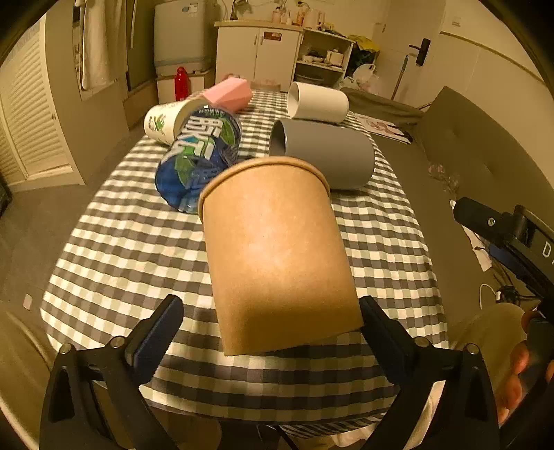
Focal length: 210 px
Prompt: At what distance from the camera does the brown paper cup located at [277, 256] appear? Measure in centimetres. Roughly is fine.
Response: It's 8 cm away.

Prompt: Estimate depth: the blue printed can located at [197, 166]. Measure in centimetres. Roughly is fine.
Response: About 14 cm.

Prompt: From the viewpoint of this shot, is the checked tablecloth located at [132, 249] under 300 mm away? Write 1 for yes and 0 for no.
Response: 1

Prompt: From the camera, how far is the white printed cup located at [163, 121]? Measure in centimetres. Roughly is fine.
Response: That's 20 cm.

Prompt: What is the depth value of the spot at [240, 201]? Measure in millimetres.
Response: Somewhere near 97 mm.

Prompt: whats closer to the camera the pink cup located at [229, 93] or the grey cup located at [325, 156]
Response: I'd say the grey cup.

